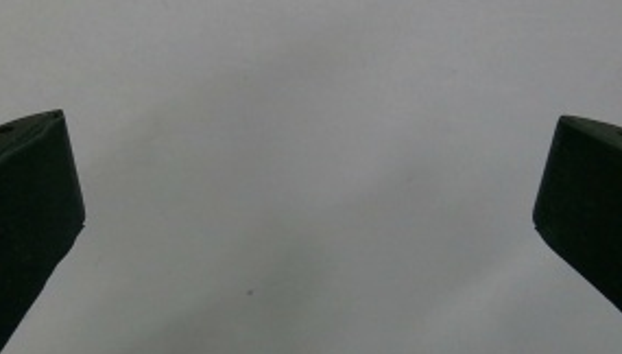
[INFO] which farther point column 101, row 64 vs point column 422, row 317: point column 101, row 64
[INFO] 3D dist point column 3, row 311 to point column 435, row 158 (cm): 13
[INFO] point column 435, row 158 distance from lens (cm): 16
[INFO] point column 3, row 311 depth (from camera) (cm): 7
[INFO] distant one of point column 38, row 140, point column 411, row 239: point column 411, row 239
